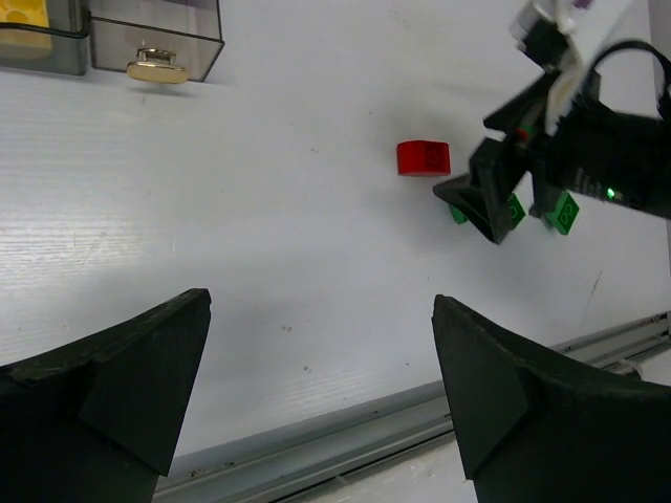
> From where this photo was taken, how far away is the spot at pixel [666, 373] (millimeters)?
665 millimeters.
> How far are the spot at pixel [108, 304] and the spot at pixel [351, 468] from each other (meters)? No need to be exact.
0.26 meters.
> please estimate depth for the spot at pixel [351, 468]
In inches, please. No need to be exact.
15 inches.
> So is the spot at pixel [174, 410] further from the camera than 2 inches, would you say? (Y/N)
Y.
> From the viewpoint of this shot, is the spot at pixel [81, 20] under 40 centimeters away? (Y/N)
Y.
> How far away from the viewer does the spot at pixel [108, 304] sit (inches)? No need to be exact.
11 inches.
